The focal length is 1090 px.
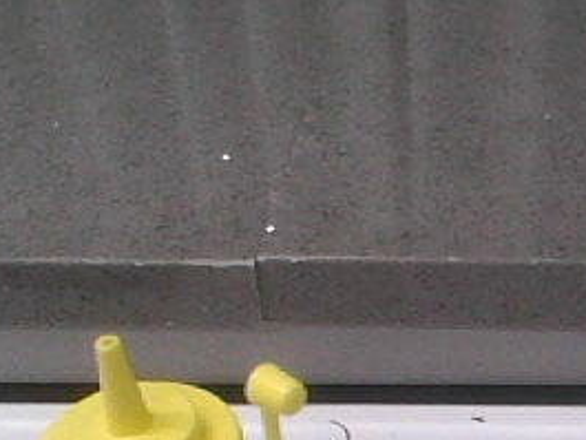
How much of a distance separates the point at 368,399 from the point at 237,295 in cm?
9.7

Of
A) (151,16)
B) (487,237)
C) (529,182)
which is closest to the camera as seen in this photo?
(487,237)

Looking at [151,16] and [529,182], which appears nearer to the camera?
[529,182]

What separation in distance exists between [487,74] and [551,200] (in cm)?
16.9

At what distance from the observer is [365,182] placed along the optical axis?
0.587 m

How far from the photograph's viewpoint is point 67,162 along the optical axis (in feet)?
2.076

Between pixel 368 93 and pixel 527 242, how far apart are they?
0.198 metres

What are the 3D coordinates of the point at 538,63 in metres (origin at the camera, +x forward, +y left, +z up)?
(0.715, -0.162, 0.104)

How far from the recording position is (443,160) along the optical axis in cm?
60.3

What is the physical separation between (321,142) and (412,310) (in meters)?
0.141

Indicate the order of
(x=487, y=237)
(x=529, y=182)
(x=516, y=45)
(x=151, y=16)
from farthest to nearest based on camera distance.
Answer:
(x=151, y=16)
(x=516, y=45)
(x=529, y=182)
(x=487, y=237)

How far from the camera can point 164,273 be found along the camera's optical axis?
0.538 meters

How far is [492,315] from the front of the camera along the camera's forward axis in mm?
526

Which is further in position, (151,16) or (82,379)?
(151,16)

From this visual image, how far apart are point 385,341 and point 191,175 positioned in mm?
144

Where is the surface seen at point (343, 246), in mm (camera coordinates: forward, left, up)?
(532, -25, -13)

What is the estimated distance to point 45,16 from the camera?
2.752ft

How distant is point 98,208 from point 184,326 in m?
0.080

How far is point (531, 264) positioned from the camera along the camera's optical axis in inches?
20.00

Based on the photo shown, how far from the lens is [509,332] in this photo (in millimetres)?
539

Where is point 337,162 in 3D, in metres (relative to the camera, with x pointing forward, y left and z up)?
(0.610, -0.025, 0.032)

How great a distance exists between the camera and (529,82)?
0.688 m

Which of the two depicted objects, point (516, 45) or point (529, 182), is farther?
point (516, 45)
